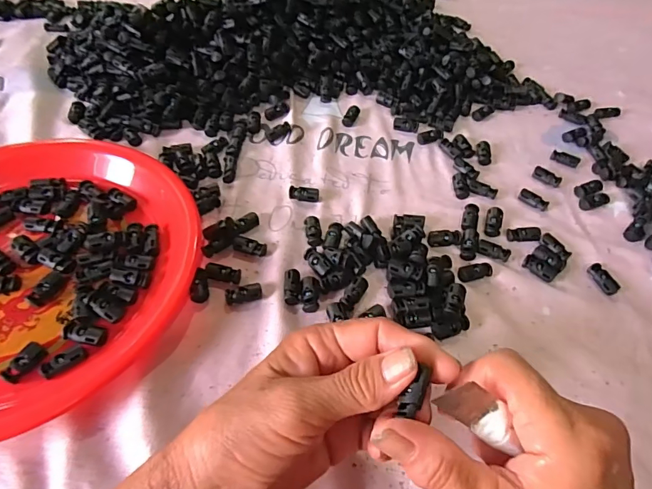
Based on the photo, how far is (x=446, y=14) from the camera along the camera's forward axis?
62.8cm

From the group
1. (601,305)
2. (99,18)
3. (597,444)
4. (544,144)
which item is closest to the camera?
(597,444)

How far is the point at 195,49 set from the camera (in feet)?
1.550

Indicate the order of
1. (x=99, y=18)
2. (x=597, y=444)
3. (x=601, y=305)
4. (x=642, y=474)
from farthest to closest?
(x=99, y=18), (x=601, y=305), (x=642, y=474), (x=597, y=444)

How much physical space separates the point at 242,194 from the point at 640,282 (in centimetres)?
35.0

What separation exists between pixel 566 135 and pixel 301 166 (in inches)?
11.40

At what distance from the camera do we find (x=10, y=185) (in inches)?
14.94

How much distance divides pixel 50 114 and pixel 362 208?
336 mm

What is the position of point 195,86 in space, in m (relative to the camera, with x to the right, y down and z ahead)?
(-0.138, -0.169, 0.464)

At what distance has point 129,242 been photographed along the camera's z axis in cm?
35.0

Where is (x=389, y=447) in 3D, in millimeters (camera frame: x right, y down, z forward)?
(26, 84, 179)

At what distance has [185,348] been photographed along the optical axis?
310 millimetres

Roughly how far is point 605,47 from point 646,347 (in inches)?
17.80

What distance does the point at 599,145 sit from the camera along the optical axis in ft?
1.456

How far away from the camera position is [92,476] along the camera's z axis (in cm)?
26.0

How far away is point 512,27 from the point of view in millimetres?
600

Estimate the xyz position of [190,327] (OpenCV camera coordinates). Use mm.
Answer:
(-99, 61, 322)

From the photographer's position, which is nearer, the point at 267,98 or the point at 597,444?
the point at 597,444

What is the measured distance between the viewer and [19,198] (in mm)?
374

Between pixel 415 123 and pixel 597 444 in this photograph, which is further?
pixel 415 123

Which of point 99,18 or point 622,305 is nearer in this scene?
point 622,305

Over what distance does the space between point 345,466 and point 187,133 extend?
13.77 inches

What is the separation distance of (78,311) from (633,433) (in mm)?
391
